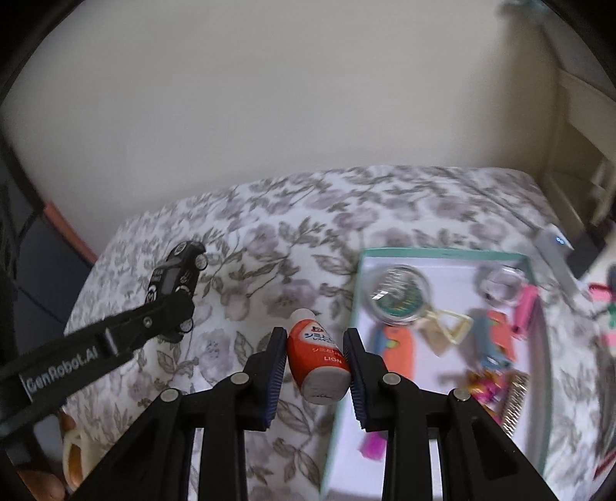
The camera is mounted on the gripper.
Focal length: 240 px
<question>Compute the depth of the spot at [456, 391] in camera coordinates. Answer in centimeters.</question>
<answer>The distance between the lens and the spot at [456, 391] is 6.6 cm.</answer>
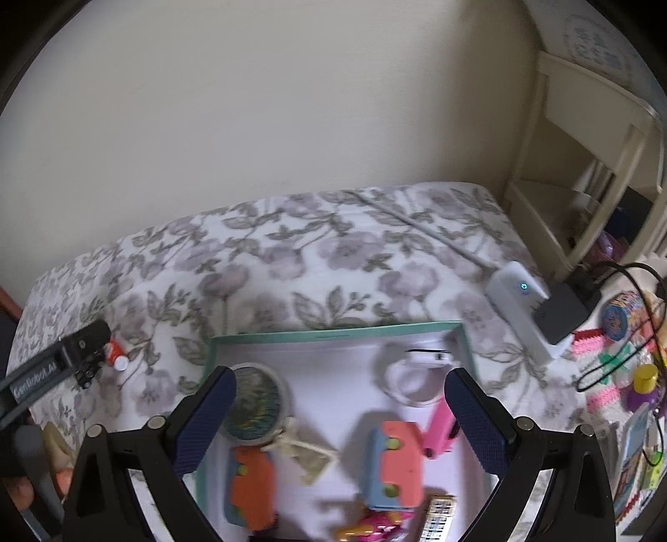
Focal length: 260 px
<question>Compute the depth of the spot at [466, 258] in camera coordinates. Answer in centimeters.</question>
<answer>The distance between the lens and the spot at [466, 258] is 28.1 cm.</answer>
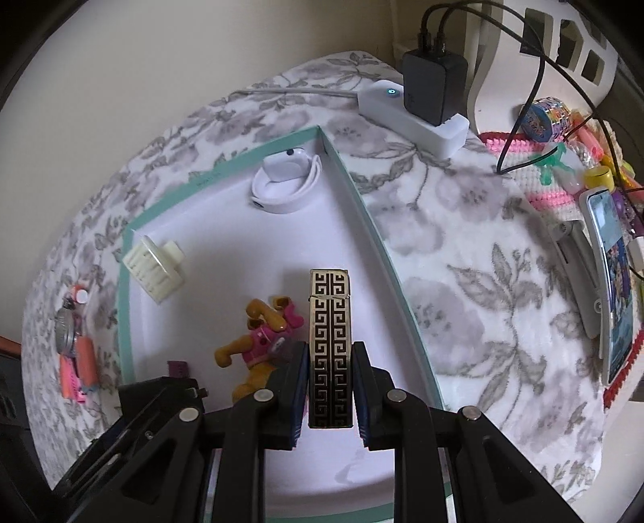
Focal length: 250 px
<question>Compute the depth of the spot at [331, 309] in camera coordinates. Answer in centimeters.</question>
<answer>The distance between the lens and the spot at [331, 309] is 12.1 cm.</answer>
